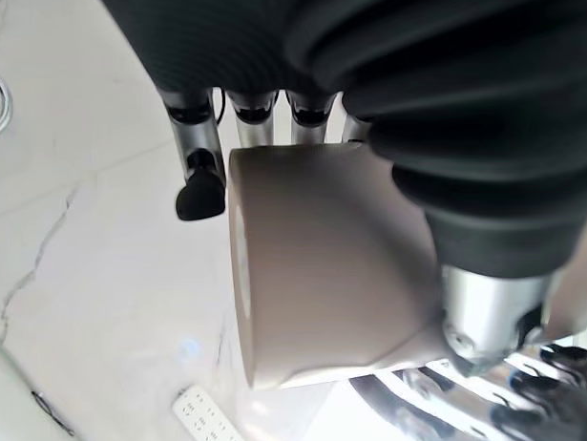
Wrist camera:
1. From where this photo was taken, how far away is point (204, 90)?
0.099 m.
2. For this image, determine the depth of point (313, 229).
0.097 m.
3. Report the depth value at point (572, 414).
0.081 m.
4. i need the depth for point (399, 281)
0.099 m.
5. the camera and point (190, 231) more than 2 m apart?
No.
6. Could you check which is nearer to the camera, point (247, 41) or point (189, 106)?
Point (247, 41).
